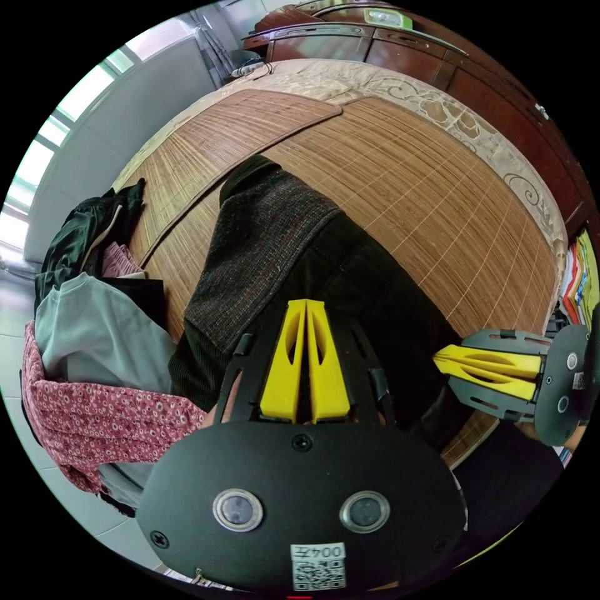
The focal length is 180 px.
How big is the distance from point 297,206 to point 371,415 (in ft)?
0.570

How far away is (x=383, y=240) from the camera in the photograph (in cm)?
22.1

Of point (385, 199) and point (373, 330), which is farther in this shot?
point (385, 199)

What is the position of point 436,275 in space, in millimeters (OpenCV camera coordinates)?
(189, -42, 204)

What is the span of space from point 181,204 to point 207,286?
25.6cm

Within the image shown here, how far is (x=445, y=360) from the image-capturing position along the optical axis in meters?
0.136

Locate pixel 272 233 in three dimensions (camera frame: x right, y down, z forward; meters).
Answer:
(-0.030, -0.072, 0.166)

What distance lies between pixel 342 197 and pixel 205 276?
0.732 feet

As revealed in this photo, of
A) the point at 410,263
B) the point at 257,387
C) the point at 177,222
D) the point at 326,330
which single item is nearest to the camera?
the point at 257,387

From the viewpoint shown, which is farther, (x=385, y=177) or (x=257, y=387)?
(x=385, y=177)

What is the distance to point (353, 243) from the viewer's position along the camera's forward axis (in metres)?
0.146

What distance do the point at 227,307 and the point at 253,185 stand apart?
0.455 feet

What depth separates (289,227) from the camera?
15.8cm

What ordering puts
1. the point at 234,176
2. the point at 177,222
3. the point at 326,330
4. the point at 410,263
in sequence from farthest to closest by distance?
the point at 177,222 > the point at 410,263 > the point at 234,176 > the point at 326,330

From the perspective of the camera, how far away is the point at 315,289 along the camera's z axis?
149mm

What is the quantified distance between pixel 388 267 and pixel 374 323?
0.051 metres

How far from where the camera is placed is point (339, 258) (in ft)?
0.476

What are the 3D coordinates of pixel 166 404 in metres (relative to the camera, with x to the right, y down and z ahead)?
(-0.206, 0.150, 0.194)

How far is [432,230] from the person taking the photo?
0.210 m

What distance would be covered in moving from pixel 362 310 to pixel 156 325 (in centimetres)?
29.7

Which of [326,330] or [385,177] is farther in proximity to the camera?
[385,177]

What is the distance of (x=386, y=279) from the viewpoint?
0.141 meters

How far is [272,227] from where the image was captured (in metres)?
0.166
